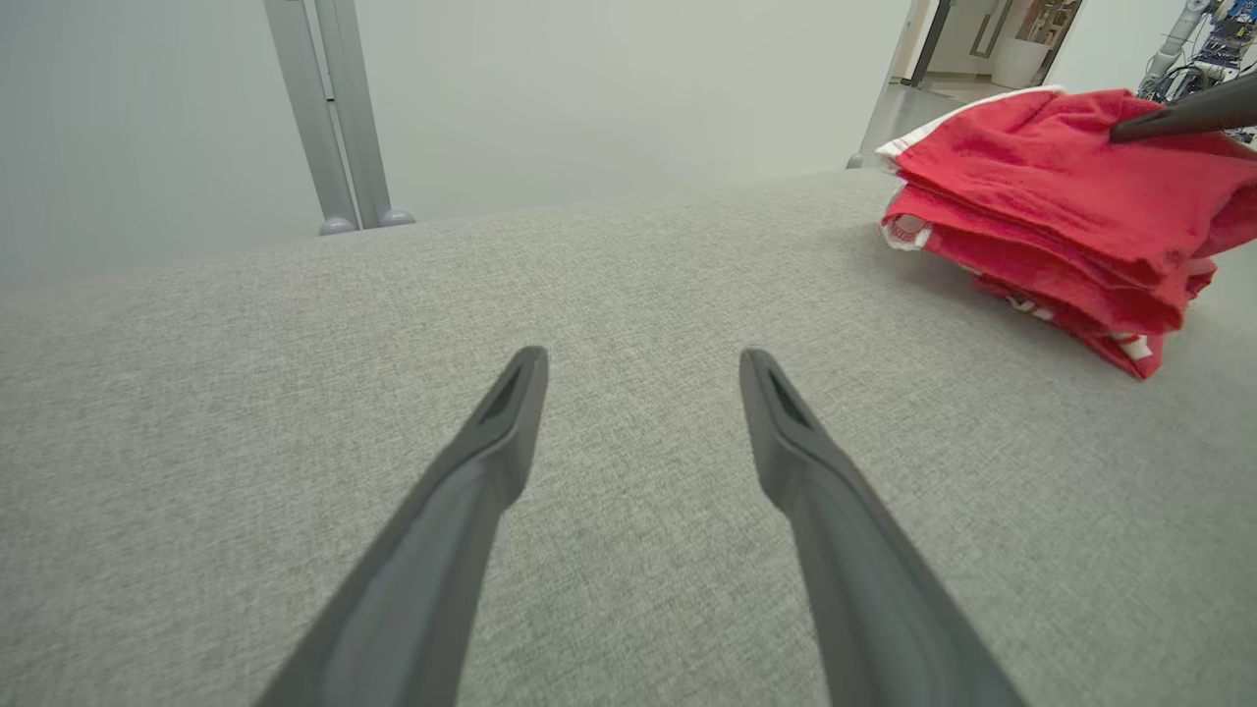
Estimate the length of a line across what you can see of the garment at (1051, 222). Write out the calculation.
Real size ≈ 14.3 cm
Edge pixels: (1009, 302), (1122, 89)
Size in the image = √((1122 - 1009)² + (302 - 89)²) = 241 px
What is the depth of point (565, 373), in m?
0.19
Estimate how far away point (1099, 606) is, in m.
0.14
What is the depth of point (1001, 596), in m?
0.14
